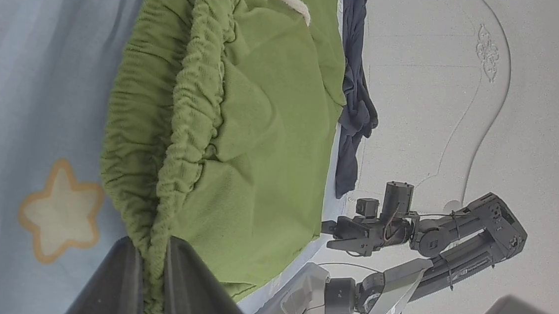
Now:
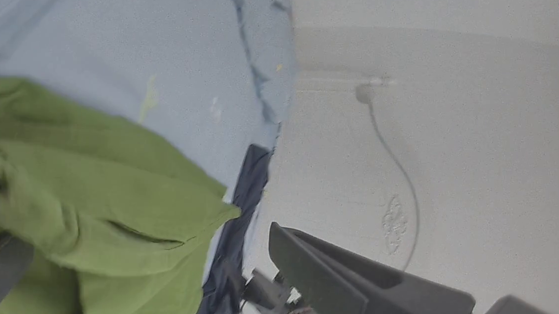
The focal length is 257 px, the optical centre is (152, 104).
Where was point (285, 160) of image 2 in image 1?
[371, 8]
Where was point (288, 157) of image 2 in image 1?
[373, 5]
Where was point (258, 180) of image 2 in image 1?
out of view
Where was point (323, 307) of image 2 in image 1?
on the gripper
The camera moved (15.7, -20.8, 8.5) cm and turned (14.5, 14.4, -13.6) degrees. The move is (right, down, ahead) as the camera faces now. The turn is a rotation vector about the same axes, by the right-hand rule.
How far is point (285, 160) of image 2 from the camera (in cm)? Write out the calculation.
Match in image 1: (371, 8)
Lens distortion: too large to triangulate
Depth ≈ 105.8 cm
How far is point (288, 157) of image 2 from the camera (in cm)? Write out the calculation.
Match in image 1: (373, 5)
Lens distortion: too large to triangulate
Depth ≈ 105.9 cm
